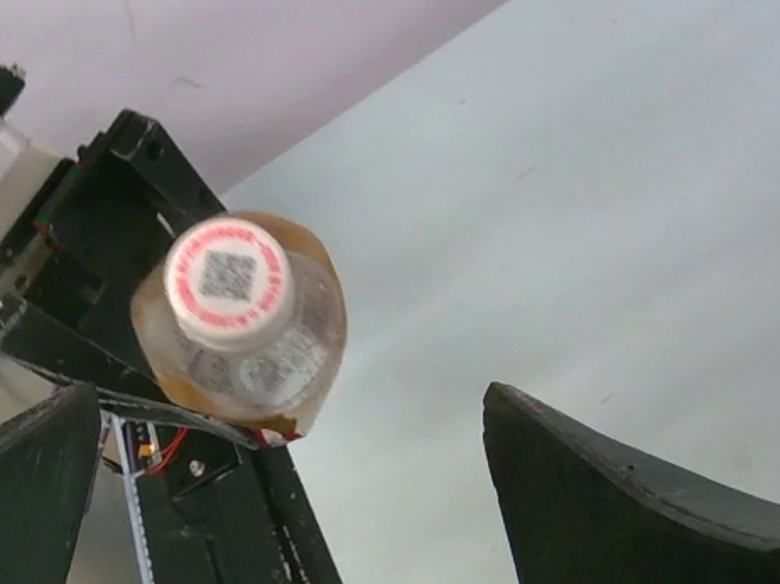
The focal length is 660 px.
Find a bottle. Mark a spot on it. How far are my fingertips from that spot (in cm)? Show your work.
Where the fingertips would meet: pixel (289, 398), depth ≈ 14.9 cm
Bottle: pixel (240, 318), depth ≈ 16.0 cm
Ahead = object depth − fingertip depth = 16.0 − 14.9 = 1.1 cm
Right of the fingertips ≈ -1.2 cm
Down from the fingertips ≈ -1.8 cm
Distance = √(ahead² + right² + down²) = √(1.1² + (-1.2)² + (-1.8)²) = 2.4 cm
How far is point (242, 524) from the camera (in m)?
0.55
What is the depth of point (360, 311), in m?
0.62
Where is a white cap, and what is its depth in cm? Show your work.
Pixel: (228, 281)
Edge pixels: (228, 216), (228, 351)
Size in the image = 351 − 216 = 135 px
Actual size ≈ 3.3 cm
Depth = focal length × actual size ÷ size in the image = 660 × 3.3 ÷ 135 = 16.1 cm
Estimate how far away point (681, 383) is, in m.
0.46
